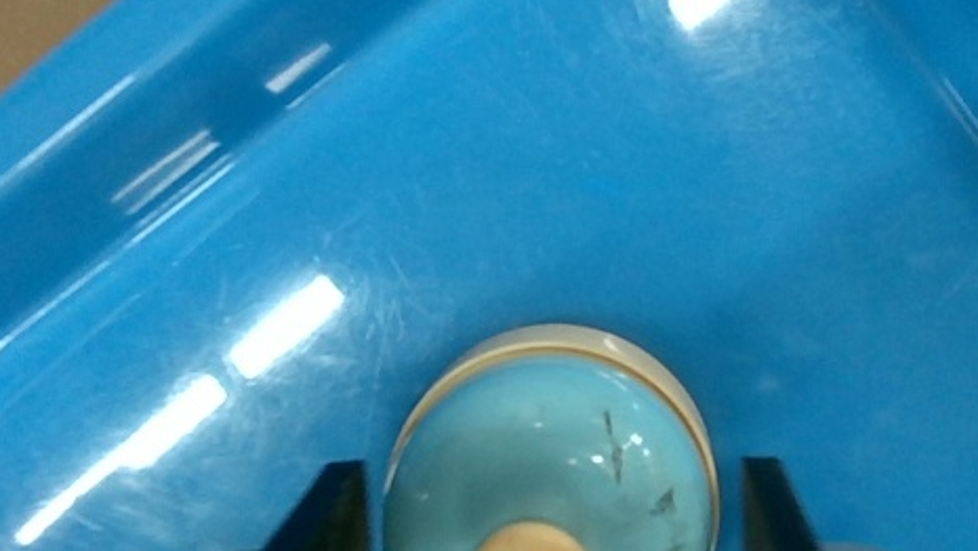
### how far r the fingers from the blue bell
3.5 cm.

